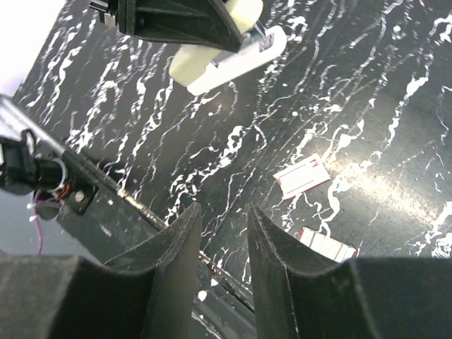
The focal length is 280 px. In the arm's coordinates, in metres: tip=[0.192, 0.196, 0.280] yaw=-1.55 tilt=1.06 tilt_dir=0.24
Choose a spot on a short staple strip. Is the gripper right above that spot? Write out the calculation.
Short staple strip: pixel (326, 244)
Going straight down, the gripper lands at: (293, 213)
Error right in the image ≈ 0.042 m
Error up in the image ≈ -0.041 m
Image right, in the arm's axes = (cos(yaw), sin(yaw)) = (cos(-1.55), sin(-1.55)) = (0.021, -1.000)
Image up, in the arm's axes = (-sin(yaw), cos(yaw)) = (1.000, 0.021)
Move = error right · image right + error up · image up = 0.042 · (0.021, -1.000) + (-0.041) · (1.000, 0.021) = (-0.040, -0.043) m
Goal = tip + move = (0.192, 0.196) + (-0.040, -0.043) = (0.152, 0.153) m
Length of the move = √((-0.040)² + (-0.043)²) = 0.059 m
Lined up (within 0.02 m)? 0.059 ≥ 0.02, so no
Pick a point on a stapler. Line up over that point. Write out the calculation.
Stapler: pixel (230, 60)
Going straight down, the gripper lands at: (293, 213)
Error right in the image ≈ -0.018 m
Error up in the image ≈ 0.123 m
Image right, in the arm's axes = (cos(yaw), sin(yaw)) = (cos(-1.55), sin(-1.55)) = (0.021, -1.000)
Image up, in the arm's axes = (-sin(yaw), cos(yaw)) = (1.000, 0.021)
Move = error right · image right + error up · image up = -0.018 · (0.021, -1.000) + 0.123 · (1.000, 0.021) = (0.123, 0.021) m
Goal = tip + move = (0.192, 0.196) + (0.123, 0.021) = (0.315, 0.217) m
Length of the move = √(0.123² + 0.021²) = 0.125 m
Lined up before moving (within 0.02 m)? 0.125 ≥ 0.02, so no
